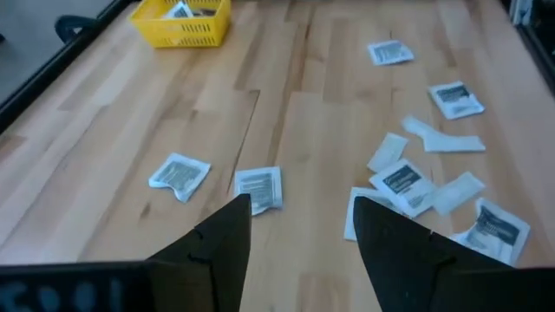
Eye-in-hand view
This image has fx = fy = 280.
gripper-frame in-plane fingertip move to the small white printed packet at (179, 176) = Left by 125 mm / down by 73 mm
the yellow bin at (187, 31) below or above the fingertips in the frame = Above
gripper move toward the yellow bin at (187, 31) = Left by 160 mm / up by 94 mm / forward by 393 mm
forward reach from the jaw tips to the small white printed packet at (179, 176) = 196 mm
